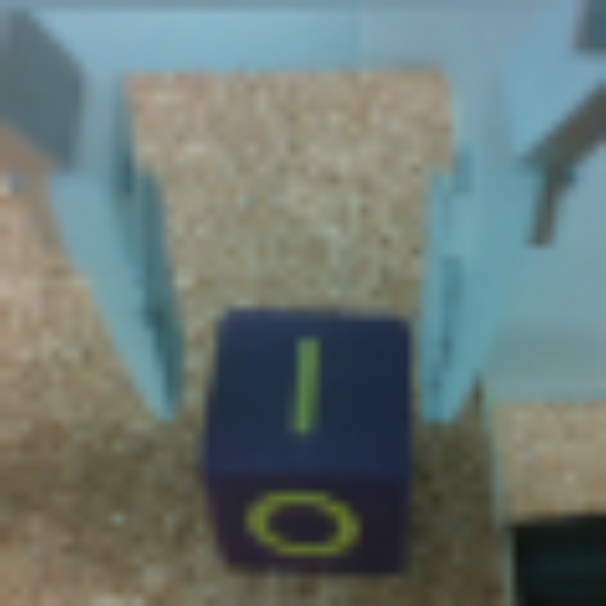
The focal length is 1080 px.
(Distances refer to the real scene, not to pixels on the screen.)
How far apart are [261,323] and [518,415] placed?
321mm

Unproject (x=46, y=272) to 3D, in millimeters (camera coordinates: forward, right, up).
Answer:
(257, -60, 7)

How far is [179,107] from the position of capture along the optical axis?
294 mm

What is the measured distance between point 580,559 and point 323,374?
0.390 feet

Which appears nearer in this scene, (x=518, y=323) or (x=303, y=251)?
(x=303, y=251)

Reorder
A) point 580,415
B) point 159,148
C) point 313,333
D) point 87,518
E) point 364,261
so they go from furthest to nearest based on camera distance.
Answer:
point 580,415 → point 159,148 → point 364,261 → point 87,518 → point 313,333

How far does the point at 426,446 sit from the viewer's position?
0.221m

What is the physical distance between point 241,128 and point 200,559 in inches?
4.94

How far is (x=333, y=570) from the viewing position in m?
0.201

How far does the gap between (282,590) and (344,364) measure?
4.7 cm

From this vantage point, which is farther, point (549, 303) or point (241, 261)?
point (549, 303)

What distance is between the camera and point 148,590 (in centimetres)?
20.2

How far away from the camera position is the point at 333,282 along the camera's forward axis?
25.1 centimetres

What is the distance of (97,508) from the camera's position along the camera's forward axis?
0.704 feet

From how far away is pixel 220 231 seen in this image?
26.3 centimetres

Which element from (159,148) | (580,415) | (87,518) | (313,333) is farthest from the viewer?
(580,415)

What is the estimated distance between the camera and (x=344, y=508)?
0.601ft

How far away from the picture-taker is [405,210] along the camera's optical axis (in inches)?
10.46

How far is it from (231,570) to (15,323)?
0.082 m

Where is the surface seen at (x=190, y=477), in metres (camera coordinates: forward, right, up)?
(0.218, -0.023, -0.035)

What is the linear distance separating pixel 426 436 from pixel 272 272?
57mm

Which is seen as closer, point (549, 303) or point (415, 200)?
point (415, 200)

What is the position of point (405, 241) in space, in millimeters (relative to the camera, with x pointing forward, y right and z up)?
(259, 25, 15)
